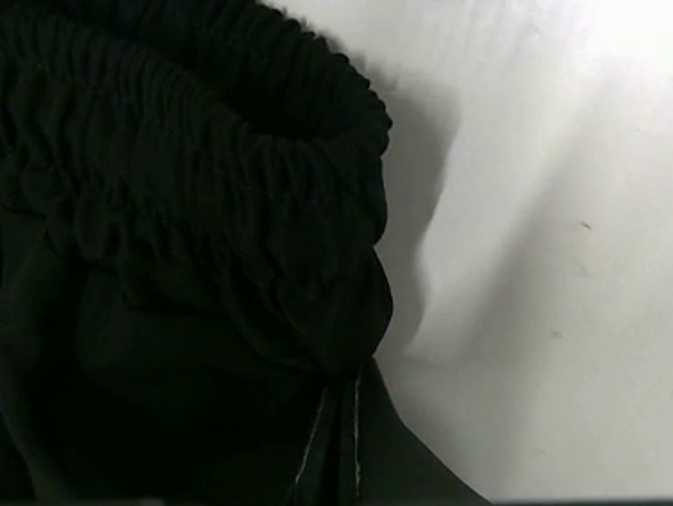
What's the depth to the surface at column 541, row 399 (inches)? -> 5.4 in
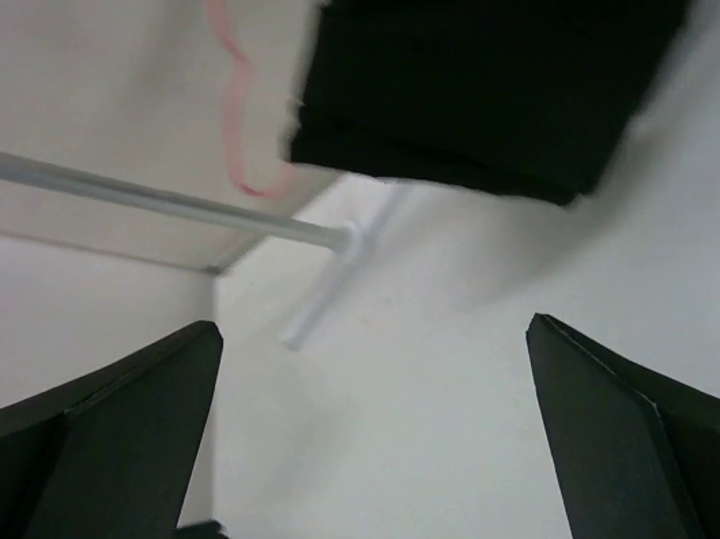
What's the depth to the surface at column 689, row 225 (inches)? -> 14.6 in
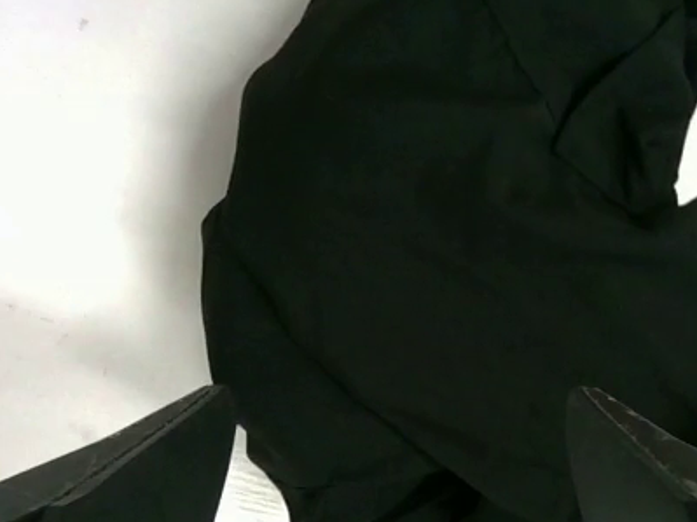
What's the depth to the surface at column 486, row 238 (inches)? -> 10.6 in
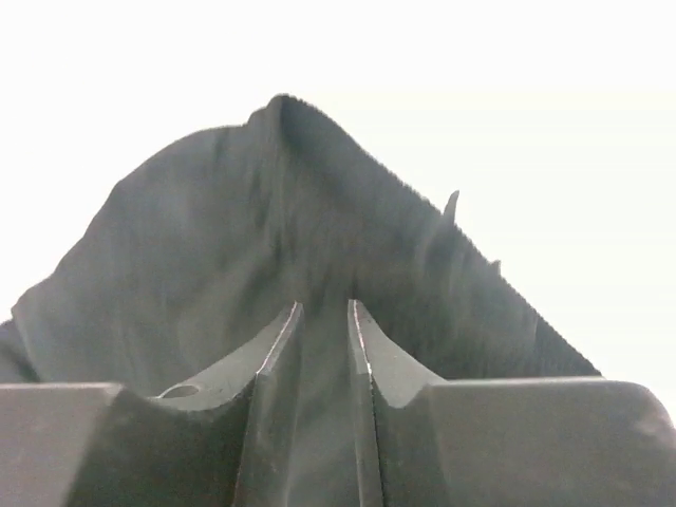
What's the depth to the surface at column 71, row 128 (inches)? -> 10.8 in
